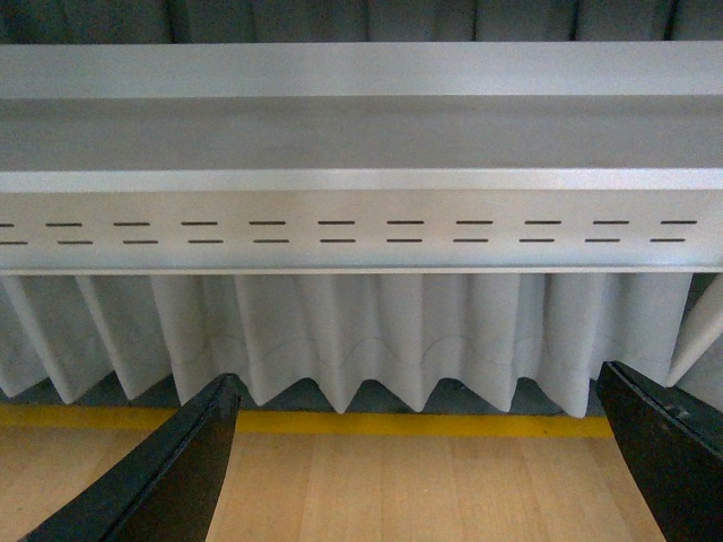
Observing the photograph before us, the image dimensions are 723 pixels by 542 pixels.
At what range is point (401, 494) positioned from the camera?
0.709m

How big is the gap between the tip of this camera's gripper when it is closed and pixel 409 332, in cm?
64.8

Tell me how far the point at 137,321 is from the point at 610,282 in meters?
0.809

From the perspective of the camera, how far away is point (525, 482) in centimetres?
71.8

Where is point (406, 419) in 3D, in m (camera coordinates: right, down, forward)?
(0.080, 0.259, 0.812)

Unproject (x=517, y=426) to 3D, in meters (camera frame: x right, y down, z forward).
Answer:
(0.277, 0.267, 0.796)

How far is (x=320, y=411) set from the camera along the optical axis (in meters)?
0.820

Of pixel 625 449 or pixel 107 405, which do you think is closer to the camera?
pixel 625 449

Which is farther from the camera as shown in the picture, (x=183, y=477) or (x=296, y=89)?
(x=296, y=89)

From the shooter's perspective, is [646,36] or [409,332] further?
[409,332]

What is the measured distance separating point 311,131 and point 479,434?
59.1cm

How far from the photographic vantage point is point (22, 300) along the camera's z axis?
0.745 meters

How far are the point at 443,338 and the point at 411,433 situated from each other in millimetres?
177

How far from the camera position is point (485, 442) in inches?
30.57

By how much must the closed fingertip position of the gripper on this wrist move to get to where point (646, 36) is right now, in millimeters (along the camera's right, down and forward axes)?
(334, -311, 435)

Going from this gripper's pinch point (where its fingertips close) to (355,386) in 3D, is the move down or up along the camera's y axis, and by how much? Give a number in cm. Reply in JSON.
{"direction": "down", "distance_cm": 16.0}

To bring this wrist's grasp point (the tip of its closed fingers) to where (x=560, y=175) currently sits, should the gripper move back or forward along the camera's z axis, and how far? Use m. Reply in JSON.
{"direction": "forward", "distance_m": 0.320}

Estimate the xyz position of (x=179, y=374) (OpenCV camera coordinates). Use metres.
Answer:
(-0.298, 0.160, 0.730)

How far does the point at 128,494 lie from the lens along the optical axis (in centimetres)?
6.5

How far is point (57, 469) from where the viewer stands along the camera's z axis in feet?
2.383

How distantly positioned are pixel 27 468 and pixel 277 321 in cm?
46.8

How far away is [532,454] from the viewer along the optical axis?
75.6cm

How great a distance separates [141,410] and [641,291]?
0.870 m

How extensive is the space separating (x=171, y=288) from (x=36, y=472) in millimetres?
371

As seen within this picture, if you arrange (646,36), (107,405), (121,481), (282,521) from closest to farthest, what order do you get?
(121,481)
(646,36)
(282,521)
(107,405)

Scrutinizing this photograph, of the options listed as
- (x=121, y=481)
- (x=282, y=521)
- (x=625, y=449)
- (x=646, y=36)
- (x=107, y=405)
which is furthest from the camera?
(x=107, y=405)

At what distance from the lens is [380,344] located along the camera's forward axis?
785mm
